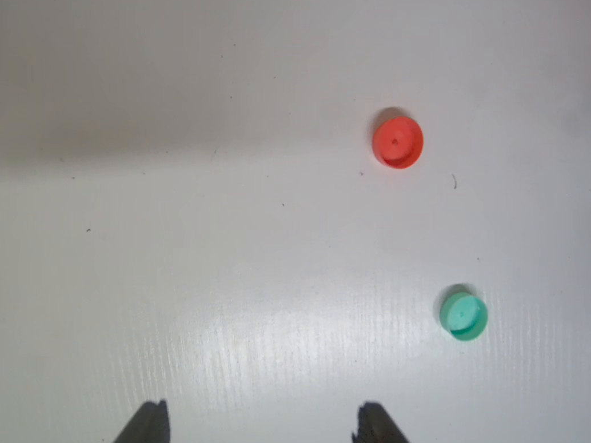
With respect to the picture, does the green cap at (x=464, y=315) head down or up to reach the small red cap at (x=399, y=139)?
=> up
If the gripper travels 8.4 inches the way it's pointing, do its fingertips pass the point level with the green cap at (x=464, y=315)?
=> Yep.
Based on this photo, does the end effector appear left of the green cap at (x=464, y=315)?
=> Yep.
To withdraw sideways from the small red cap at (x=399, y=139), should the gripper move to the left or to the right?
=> left
